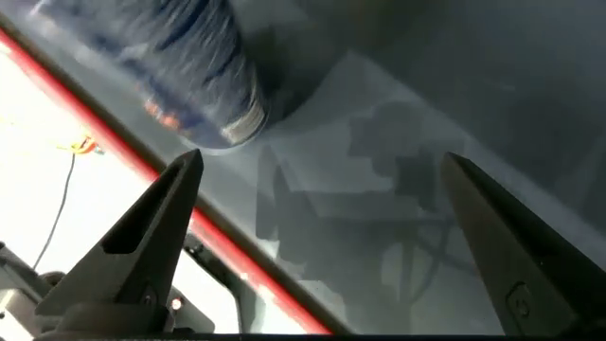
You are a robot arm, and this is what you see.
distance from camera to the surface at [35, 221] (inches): 44
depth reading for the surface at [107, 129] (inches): 9
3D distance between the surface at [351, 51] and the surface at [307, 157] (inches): 3
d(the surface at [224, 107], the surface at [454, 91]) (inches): 6
